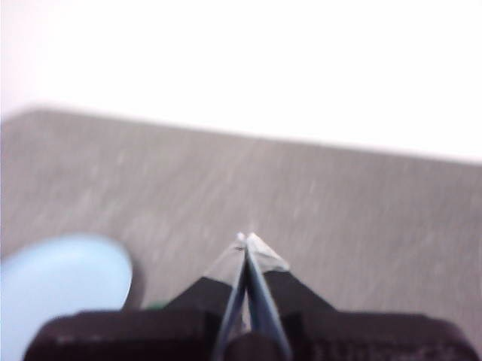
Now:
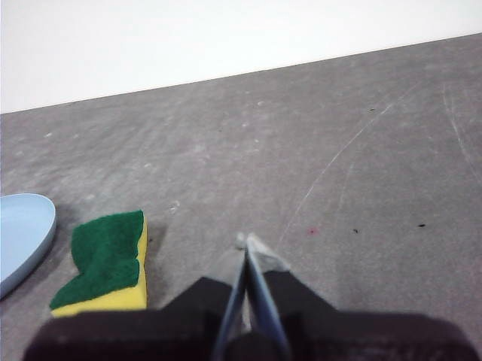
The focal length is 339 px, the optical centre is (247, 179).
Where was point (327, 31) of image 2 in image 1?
[390, 127]
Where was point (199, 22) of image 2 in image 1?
[275, 89]
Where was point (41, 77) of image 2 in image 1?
[121, 95]
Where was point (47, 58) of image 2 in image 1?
[131, 81]
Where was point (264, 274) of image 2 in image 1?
on the gripper
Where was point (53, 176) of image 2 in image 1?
[125, 214]
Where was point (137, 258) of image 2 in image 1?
hidden
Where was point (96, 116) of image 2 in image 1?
[164, 149]
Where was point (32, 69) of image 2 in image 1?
[115, 86]
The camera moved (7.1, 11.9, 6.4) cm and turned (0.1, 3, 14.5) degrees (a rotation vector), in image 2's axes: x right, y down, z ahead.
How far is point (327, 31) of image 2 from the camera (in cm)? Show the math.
Match in image 1: (390, 127)
Lens distortion: small
Without the rotation = (390, 127) rotated by (-0.1, -3, -14.5) degrees = (353, 97)
Parallax in y = 97 - 31 = 66 px
Pixels from centre = 97 - 179 = -82 px
Depth = (focal length * move down - pixels from centre * move ahead) / parallax = (339 * 11.9 - (-82) * 6.4) / 66 = (4034.1 - (-524.8)) / 66 = 4558.9 / 66 = 69.1 cm
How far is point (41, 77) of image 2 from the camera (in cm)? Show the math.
Match in image 1: (121, 95)
Lens distortion: small
Without the rotation = (121, 95) rotated by (-0.1, -3, -14.5) degrees = (83, 131)
Parallax in y = 131 - 77 = 54 px
Pixels from centre = 131 - 179 = -48 px
Depth = (focal length * move down - pixels from centre * move ahead) / parallax = (339 * 11.9 - (-48) * 6.4) / 54 = (4034.1 - (-307.2)) / 54 = 4341.3 / 54 = 80.4 cm
